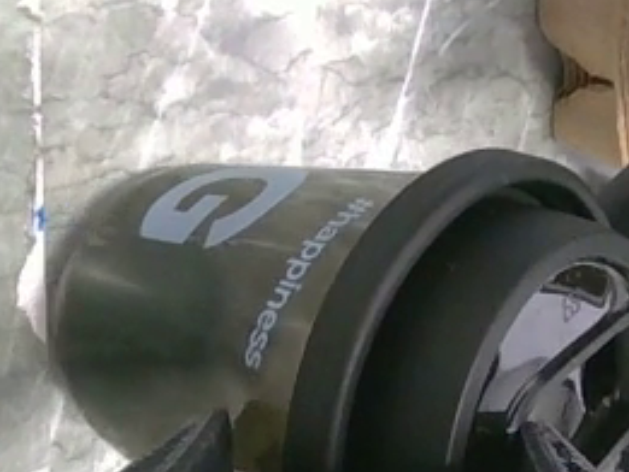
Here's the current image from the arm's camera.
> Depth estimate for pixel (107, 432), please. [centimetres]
18.9 centimetres.
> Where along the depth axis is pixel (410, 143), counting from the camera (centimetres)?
28.9 centimetres.
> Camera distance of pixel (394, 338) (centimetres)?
13.5 centimetres.
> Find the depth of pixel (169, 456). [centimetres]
12.4 centimetres.
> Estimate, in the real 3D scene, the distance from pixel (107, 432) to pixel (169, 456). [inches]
2.7 inches.
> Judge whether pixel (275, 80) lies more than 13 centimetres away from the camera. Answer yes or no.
Yes.
